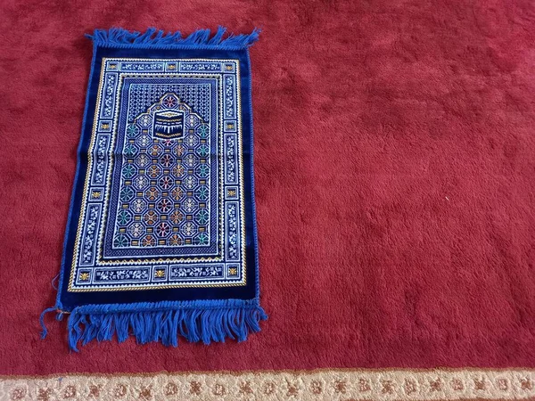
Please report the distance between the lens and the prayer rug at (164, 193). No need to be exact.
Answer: Roughly 139 centimeters.
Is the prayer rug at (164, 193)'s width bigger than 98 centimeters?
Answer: Nope.
